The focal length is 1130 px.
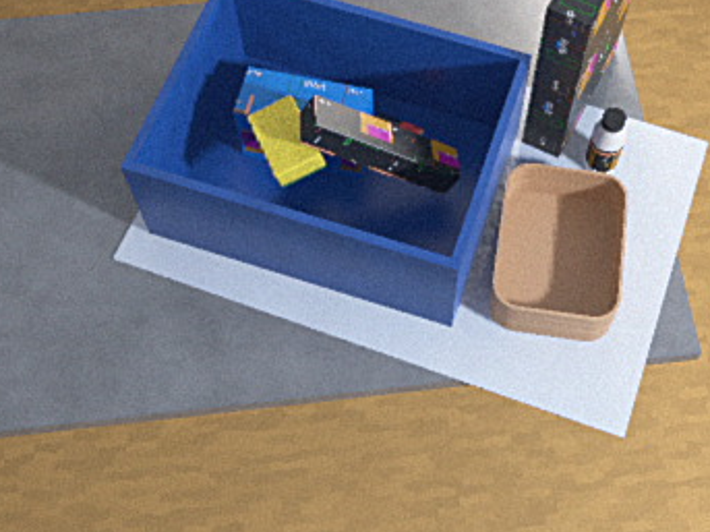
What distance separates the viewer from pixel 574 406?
4.389ft

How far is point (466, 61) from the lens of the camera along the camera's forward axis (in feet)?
4.541

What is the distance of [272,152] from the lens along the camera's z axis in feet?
4.400

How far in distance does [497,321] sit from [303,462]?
28.89 inches

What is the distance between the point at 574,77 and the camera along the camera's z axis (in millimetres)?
1308

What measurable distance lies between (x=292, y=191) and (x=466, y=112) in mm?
252

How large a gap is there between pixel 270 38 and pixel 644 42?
113.4cm

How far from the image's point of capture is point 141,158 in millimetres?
1320

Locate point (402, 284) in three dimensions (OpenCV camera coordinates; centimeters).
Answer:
(5.6, 2.2, 131.9)

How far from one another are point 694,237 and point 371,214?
95.1cm

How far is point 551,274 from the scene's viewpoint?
1.406m

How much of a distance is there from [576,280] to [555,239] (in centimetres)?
6.2

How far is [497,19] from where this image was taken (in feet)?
5.174

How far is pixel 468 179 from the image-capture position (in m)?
1.466

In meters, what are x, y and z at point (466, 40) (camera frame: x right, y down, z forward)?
(0.135, -0.273, 1.356)

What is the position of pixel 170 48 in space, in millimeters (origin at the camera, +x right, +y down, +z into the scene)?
(-253, -300, 1573)

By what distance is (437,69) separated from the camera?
142.2 cm
